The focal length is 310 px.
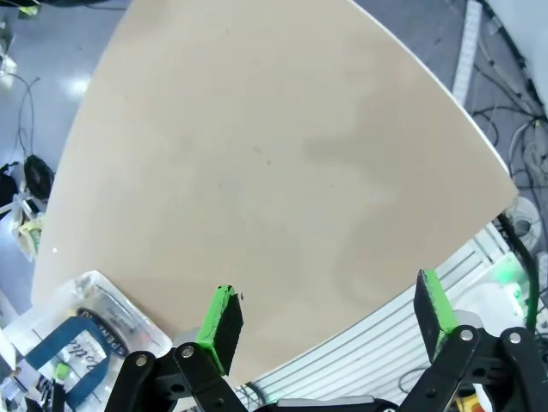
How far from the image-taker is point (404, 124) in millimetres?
340

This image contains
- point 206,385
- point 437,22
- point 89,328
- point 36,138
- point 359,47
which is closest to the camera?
point 206,385

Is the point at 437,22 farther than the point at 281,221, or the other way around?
the point at 437,22

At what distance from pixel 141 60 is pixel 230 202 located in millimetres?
255

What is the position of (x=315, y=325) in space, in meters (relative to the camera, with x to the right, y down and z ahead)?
(0.063, 0.181, 0.452)

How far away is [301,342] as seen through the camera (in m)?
0.468

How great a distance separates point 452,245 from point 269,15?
0.373 metres

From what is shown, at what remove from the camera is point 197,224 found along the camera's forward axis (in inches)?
18.10

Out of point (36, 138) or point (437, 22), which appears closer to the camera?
point (437, 22)

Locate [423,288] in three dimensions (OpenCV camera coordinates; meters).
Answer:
(0.060, 0.033, 0.114)

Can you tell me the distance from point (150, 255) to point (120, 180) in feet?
0.454

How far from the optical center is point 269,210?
1.379 ft

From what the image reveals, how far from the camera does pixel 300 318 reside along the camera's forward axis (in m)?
0.455

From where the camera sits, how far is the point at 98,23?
4.613ft

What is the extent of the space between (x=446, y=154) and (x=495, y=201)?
0.094m

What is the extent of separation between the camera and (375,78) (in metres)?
0.334

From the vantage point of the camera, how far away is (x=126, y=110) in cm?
44.0

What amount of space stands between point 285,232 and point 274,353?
224 millimetres

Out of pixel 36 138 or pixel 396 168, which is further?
pixel 36 138

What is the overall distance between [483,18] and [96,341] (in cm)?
151.6

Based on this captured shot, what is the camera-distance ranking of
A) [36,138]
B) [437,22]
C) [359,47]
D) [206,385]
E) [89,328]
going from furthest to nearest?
[36,138] > [437,22] > [89,328] > [359,47] > [206,385]

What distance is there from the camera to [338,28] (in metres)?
0.327

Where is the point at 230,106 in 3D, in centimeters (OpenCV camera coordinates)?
(-5.7, -13.0, 39.3)
